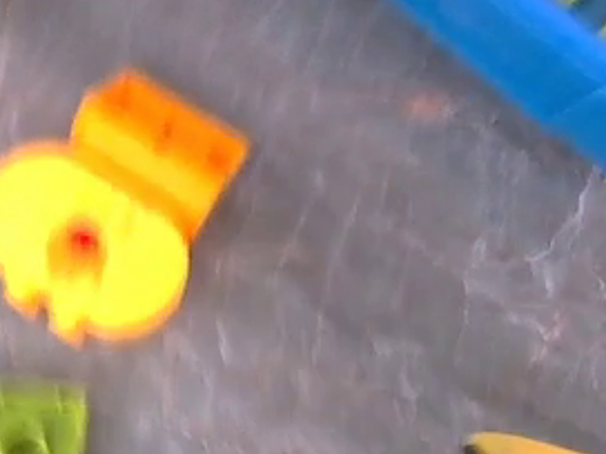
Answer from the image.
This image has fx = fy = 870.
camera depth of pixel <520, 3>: 0.262 metres
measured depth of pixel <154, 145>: 0.250 metres
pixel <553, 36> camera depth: 0.263 metres
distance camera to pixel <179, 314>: 0.272 metres
